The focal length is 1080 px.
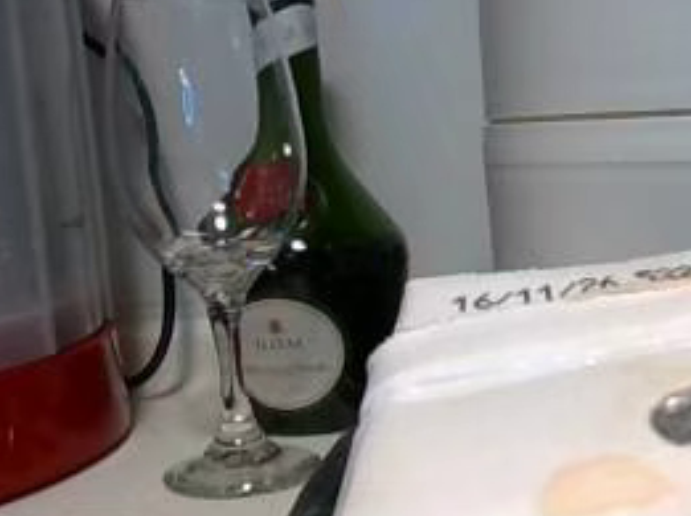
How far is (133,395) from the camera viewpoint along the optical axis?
59.3cm

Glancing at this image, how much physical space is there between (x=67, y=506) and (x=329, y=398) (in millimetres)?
124

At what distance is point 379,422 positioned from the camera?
6.9 cm

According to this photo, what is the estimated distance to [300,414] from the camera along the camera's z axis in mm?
496

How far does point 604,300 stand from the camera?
7.5 cm

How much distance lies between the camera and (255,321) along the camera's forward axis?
1.574ft

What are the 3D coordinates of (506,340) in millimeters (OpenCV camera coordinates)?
(11, 6, 73)

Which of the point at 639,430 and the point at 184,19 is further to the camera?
the point at 184,19

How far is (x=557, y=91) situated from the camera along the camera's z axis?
1.240ft

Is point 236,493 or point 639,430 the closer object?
point 639,430

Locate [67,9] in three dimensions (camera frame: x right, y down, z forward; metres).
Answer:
(-0.119, -0.107, 0.516)

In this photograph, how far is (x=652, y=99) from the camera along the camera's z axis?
35.2cm

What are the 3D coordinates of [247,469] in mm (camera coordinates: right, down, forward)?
(-40, 87, 447)

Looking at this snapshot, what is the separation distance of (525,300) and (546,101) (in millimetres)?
315

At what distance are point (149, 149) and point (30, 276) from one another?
77mm

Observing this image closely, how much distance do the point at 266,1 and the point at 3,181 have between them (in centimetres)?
12.7

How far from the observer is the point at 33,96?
48.0cm

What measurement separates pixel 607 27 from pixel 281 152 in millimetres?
158

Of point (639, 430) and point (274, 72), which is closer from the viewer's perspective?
point (639, 430)

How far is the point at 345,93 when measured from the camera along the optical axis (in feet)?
1.950

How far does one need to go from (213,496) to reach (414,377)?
0.374 metres
